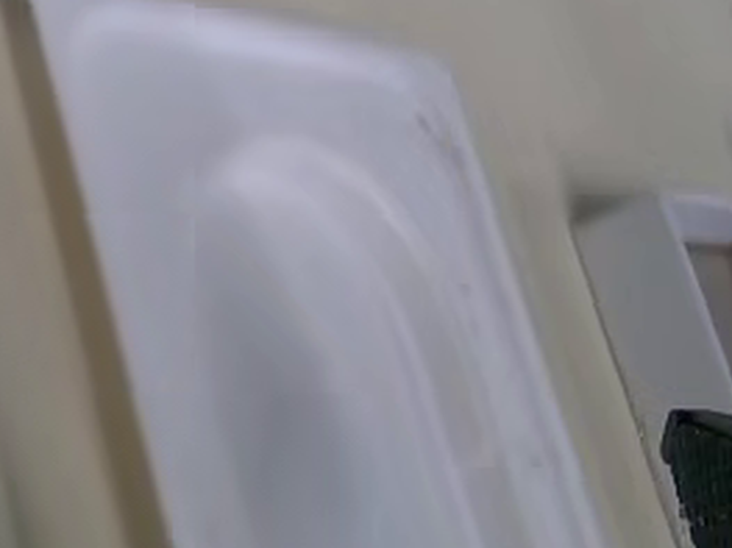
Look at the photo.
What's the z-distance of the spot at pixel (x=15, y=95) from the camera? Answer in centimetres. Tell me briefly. Somewhere near 15.2 cm.
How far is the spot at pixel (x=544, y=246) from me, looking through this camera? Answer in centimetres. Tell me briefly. Approximately 24.2 cm.
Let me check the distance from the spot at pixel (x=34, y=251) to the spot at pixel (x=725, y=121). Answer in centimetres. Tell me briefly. Around 26.7 cm.
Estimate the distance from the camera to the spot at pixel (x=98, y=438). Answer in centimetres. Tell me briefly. Somewhere near 13.9 cm.
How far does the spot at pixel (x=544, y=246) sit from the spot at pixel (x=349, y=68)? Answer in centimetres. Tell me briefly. roughly 6.0 cm
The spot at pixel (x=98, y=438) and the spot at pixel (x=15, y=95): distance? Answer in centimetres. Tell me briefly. Around 5.1 cm, point to point.
